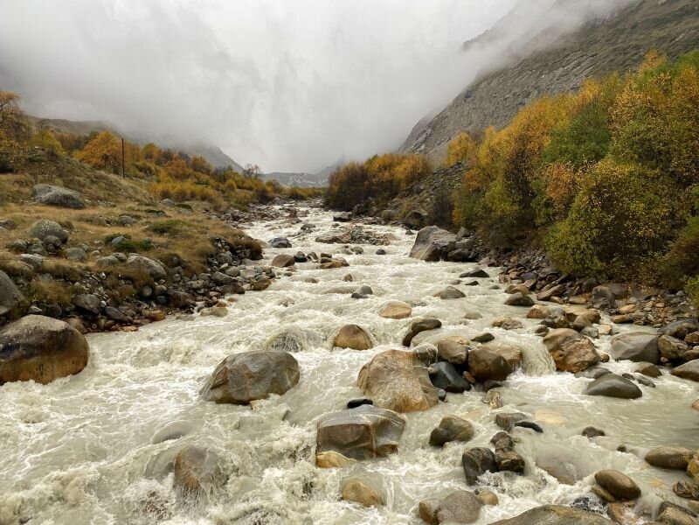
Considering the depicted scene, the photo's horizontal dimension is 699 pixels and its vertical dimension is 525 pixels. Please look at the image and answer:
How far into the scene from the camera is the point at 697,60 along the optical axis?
27.5 meters

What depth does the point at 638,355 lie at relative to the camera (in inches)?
620

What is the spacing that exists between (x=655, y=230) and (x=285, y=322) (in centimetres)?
2061

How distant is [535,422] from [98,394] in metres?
14.9

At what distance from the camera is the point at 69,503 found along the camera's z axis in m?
10.2

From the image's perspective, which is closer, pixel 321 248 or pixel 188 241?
pixel 188 241

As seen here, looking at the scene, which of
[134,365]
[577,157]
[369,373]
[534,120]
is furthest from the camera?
[534,120]

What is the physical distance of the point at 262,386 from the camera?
48.9 ft

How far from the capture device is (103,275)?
23.2 meters

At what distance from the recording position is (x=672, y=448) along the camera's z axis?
998 centimetres

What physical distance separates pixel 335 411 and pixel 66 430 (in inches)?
329

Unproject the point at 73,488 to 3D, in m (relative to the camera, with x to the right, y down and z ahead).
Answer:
(-6.90, 5.66, 10.52)

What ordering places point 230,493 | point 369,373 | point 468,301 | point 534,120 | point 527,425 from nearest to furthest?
point 230,493
point 527,425
point 369,373
point 468,301
point 534,120

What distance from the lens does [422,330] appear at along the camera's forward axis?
19.5m

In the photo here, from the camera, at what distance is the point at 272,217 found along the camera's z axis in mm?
74375

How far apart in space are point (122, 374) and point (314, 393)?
8.16 m

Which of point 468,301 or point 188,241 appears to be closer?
point 468,301

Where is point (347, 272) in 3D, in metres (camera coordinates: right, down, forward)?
(-0.17, 0.79, 32.91)

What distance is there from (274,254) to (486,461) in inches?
1273

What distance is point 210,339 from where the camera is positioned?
20031 millimetres

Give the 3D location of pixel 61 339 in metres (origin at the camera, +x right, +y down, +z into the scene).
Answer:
(-11.36, 3.05, 16.56)

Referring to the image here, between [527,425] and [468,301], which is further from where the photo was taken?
[468,301]

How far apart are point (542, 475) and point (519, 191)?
30.2 metres
